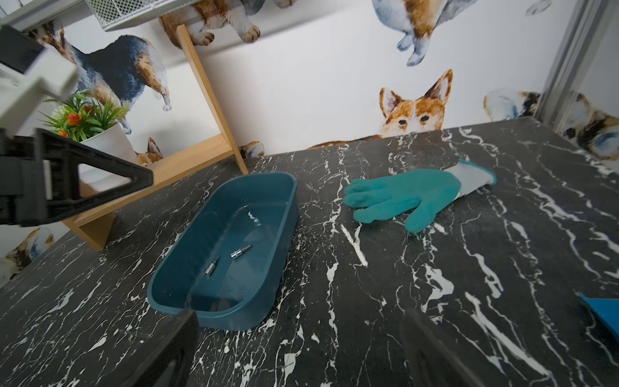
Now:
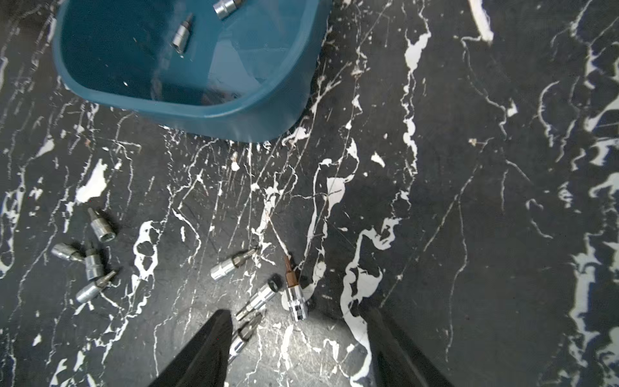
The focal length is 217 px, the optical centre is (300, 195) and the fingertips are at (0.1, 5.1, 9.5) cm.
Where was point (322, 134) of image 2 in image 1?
[282, 322]
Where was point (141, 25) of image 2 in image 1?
[189, 263]
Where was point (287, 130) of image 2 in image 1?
[262, 321]
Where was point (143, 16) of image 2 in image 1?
[191, 259]
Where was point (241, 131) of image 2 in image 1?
[234, 324]
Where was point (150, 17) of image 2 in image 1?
[195, 259]
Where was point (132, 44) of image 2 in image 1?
[182, 273]
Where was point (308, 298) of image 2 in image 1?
out of view
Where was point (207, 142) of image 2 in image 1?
[212, 332]
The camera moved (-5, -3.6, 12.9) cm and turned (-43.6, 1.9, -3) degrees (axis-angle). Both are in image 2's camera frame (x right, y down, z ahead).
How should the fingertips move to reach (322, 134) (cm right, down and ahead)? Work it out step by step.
Same point in image 1: (282, 322)
Lens distortion: small
With the camera's turn undone = (282, 322) rotated by (43.6, -1.9, 3) degrees = (275, 143)
Parallax in x = 275 − 322 = -47 px
Pixels from centre = 275 − 300 = -25 px
Depth = (focal length × move right − pixels from centre × move ahead) / parallax = (217 × (-5) − (-25) × 12.9) / (-47) = (-1085 − (-322.5)) / (-47) = -762.5 / (-47) = 16.2 cm
Right of the camera ≈ 1.6 cm
Down from the camera ≈ -4.3 cm
From the fingertips = (right, down, depth) − fingertips = (1.6, -4.3, 16.2) − (0.1, 5.1, 9.5) = (1.5, -9.4, 6.7) cm
Between the fingers? no
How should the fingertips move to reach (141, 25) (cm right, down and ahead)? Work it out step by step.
Same point in image 1: (189, 263)
Lens distortion: small, but non-square pixels can throw off triangulation
Estimated depth ≈ 17.7 cm
Right of the camera ≈ -13.0 cm
Down from the camera ≈ -13.0 cm
From the fingertips = (right, down, depth) − fingertips = (-13.0, -13.0, 17.7) − (0.1, 5.1, 9.5) = (-13.1, -18.1, 8.2) cm
Between the fingers? no
